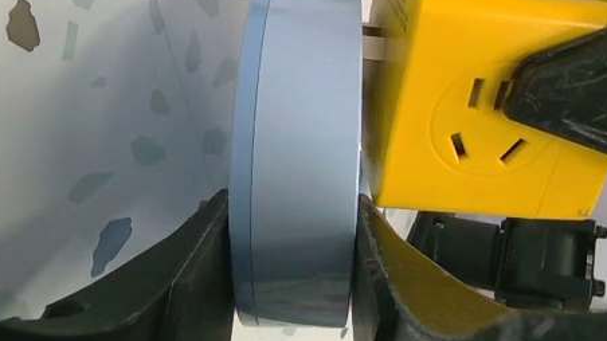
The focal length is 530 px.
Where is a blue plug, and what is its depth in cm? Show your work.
Position in the image: (292, 124)
Opposite edges: (232, 149), (359, 157)
Apparent span = sqrt((359 - 232)^2 + (157 - 149)^2) = 127 px
Real span ≈ 2.7 cm
Distance = focal length * real span / apparent span = 530 * 2.7 / 127 = 11.3 cm
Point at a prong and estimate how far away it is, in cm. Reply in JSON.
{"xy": [375, 43], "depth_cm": 13.7}
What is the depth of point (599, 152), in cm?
12.8
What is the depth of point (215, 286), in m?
0.109
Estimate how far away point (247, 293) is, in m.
0.119
